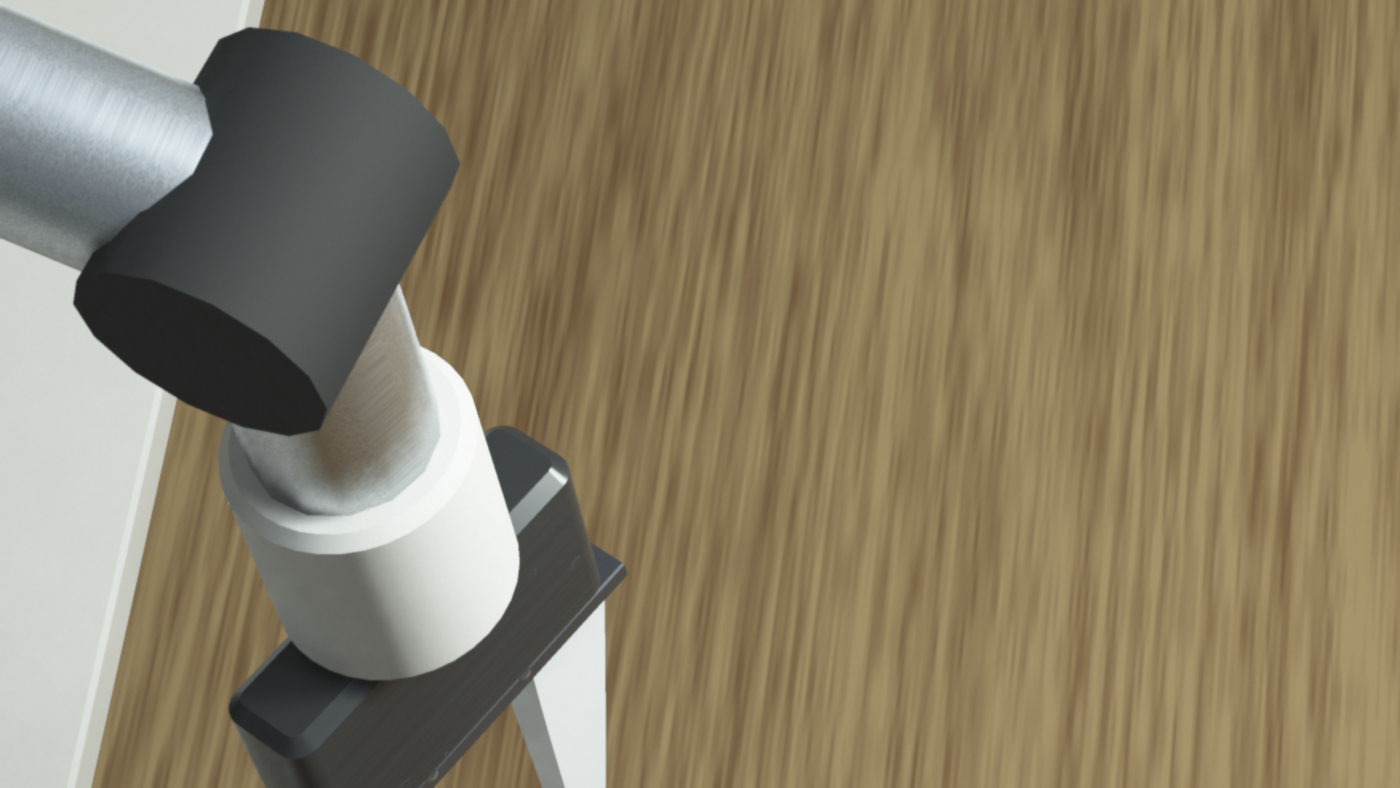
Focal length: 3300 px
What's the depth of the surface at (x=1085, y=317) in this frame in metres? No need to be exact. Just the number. 1.8
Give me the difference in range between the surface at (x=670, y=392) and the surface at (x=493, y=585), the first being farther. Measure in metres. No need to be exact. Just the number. 1.0
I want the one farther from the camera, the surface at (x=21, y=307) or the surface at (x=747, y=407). surface at (x=747, y=407)
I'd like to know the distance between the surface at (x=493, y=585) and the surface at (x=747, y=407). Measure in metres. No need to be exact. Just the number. 1.0
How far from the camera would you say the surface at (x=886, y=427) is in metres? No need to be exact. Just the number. 1.8
